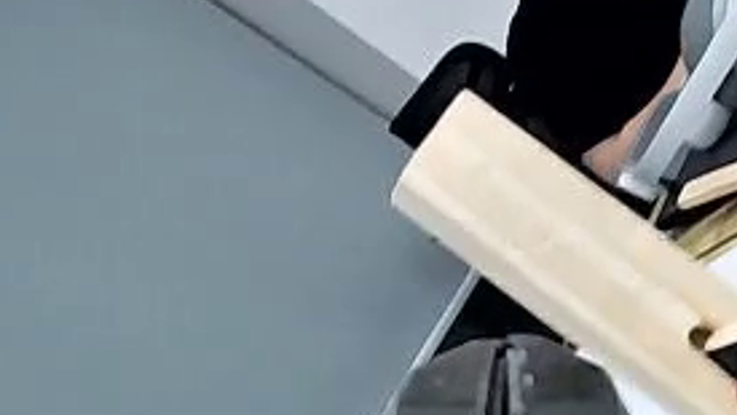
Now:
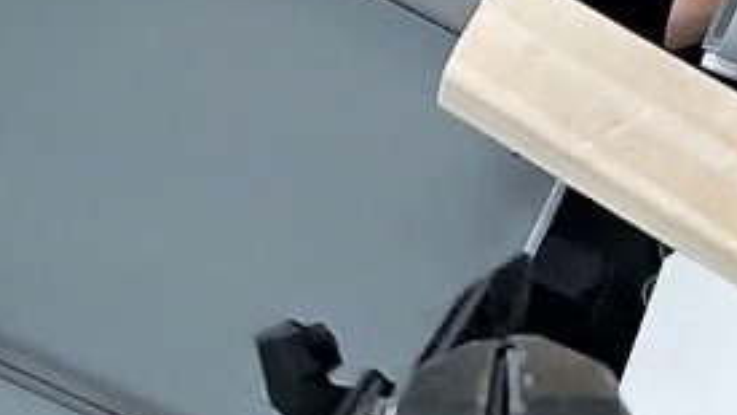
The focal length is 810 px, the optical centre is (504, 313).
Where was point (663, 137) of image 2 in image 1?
[586, 255]
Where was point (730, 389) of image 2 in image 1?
out of view
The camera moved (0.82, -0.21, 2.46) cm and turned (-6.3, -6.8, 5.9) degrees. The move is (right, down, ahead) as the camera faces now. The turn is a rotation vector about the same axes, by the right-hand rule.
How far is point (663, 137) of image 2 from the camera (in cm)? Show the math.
Same point in image 1: (586, 255)
Lens distortion: small
With the camera's turn undone = (586, 255) rotated by (6.3, 6.8, -5.9) degrees = (675, 149)
Disparity in x = 675 - 663 = 12 px
Pixels from centre = 675 - 504 = 171 px
Depth = (focal length * move right - pixels from centre * move ahead) / disparity = (810 * 0.82 - 171 * 2.46) / 12 = (664.2 - 420.66) / 12 = 243.54 / 12 = 20.3 cm
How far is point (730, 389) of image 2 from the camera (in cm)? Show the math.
Same point in image 1: out of view, so can't triangulate
Depth by eye ≈ 53.0 cm
